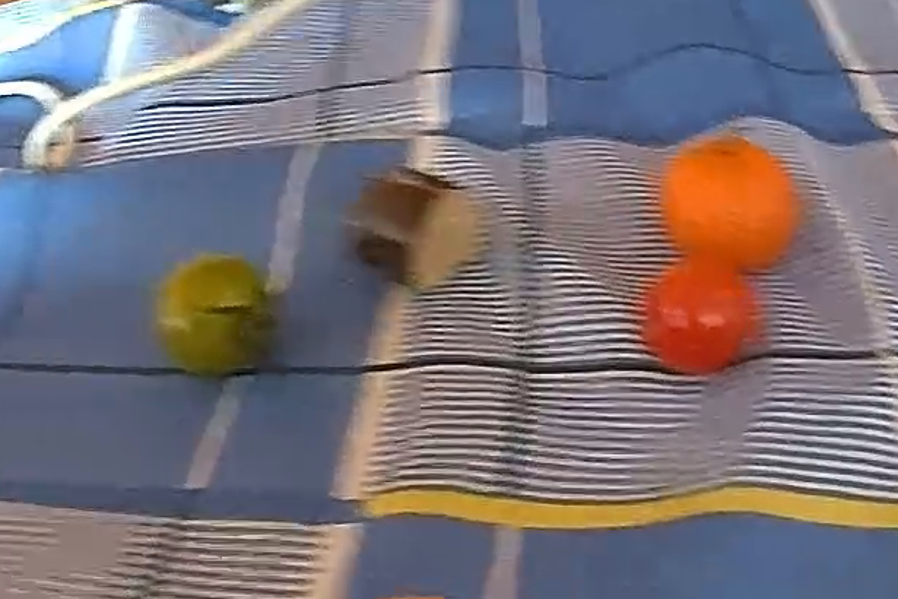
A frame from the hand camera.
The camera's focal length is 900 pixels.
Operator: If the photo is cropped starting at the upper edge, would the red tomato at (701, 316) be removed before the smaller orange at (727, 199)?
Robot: no
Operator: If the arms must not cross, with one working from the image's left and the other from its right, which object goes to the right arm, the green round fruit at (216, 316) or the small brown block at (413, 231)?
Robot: the small brown block
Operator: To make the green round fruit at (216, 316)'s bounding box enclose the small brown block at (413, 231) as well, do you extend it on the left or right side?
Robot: right
